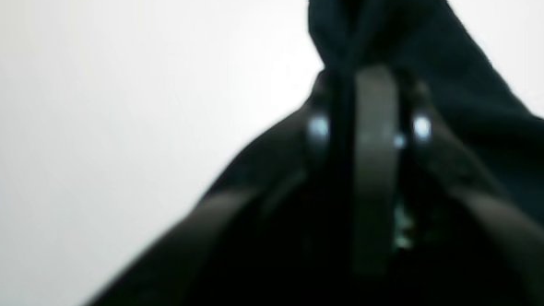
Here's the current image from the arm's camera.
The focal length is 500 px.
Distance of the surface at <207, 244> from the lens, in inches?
Looks like 3 in.
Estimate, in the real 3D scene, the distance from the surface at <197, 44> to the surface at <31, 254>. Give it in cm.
Roughly 11 cm in a straight line.
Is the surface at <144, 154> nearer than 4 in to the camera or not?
nope
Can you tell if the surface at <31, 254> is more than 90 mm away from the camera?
yep
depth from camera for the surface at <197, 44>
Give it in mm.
About 227 mm from the camera.
